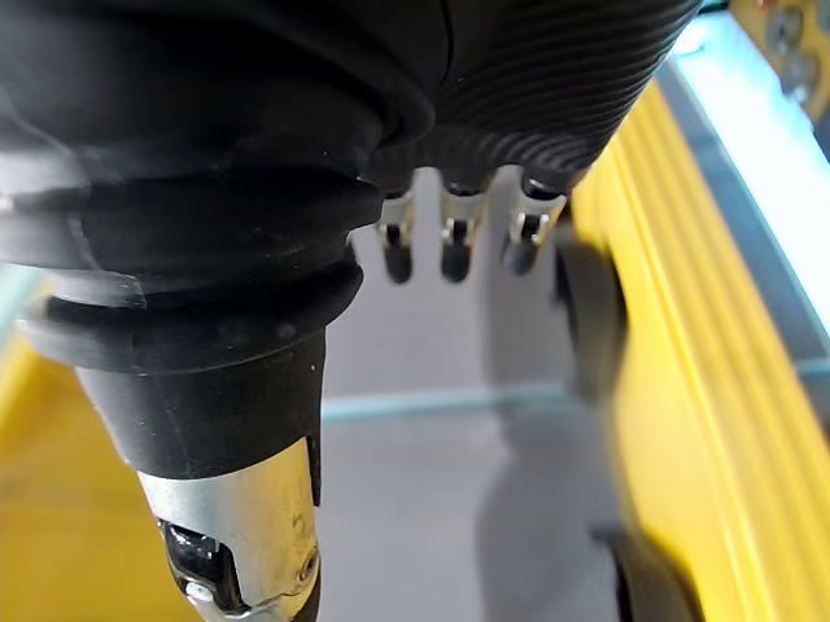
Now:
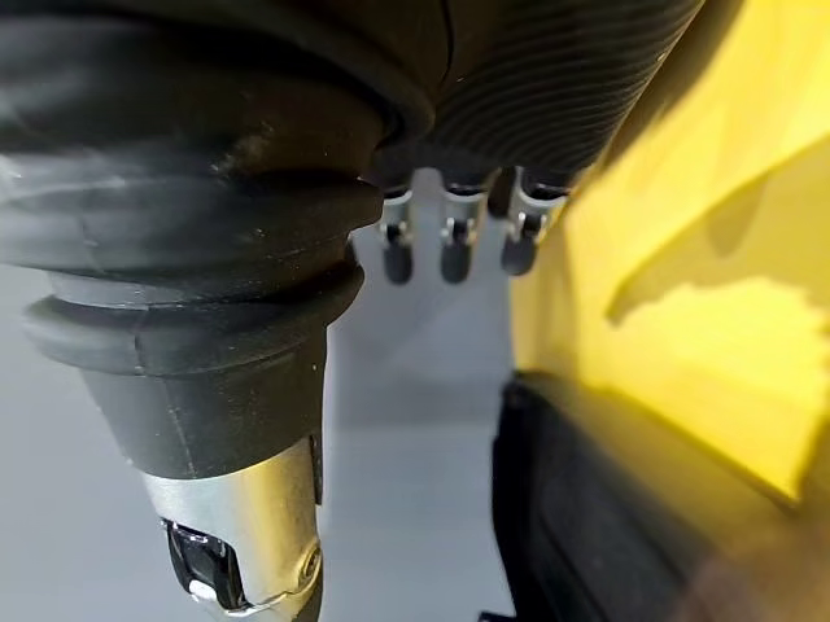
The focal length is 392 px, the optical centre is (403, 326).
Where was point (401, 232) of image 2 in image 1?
on the gripper
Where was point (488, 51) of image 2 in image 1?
on the gripper
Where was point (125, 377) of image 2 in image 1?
on the gripper
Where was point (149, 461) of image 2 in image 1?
on the gripper
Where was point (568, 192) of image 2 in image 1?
on the gripper
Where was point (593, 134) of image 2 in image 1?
on the gripper
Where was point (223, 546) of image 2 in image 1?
on the gripper
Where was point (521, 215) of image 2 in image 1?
on the gripper
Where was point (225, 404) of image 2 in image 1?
on the gripper
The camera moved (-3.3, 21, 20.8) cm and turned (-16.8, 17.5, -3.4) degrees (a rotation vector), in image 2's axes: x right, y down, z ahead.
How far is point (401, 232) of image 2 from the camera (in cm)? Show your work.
Same point in image 1: it moves with the camera, so can't triangulate
Depth by eye ≈ 16.2 cm
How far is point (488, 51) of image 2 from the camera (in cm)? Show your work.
Same point in image 1: it moves with the camera, so can't triangulate
Depth by eye ≈ 6.4 cm
